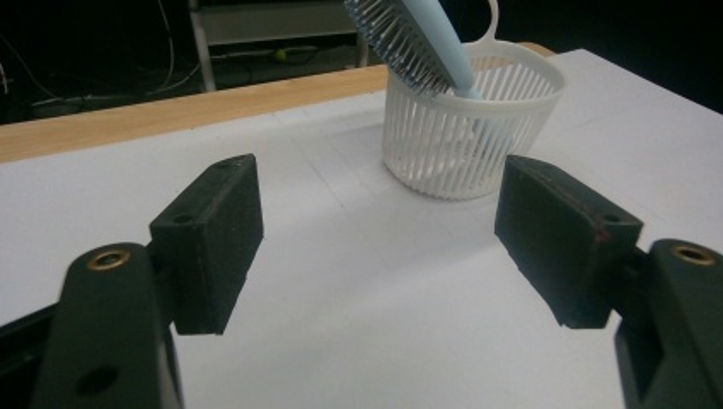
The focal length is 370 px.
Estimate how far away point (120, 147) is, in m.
0.316
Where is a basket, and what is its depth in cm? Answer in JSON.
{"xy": [452, 135], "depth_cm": 25.9}
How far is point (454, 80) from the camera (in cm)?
23.8
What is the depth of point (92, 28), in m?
1.241
